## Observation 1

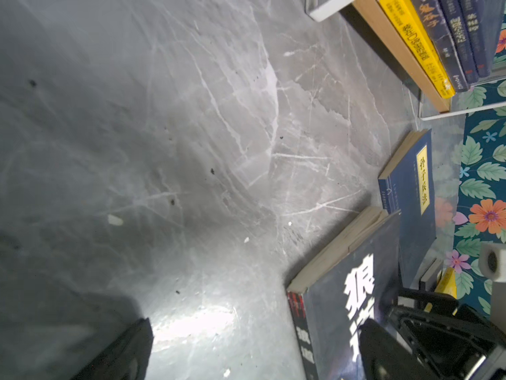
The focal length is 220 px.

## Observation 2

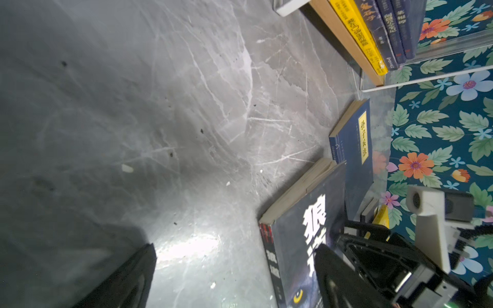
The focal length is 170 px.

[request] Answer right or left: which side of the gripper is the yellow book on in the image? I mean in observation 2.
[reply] right
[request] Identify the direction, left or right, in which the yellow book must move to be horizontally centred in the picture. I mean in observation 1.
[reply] left
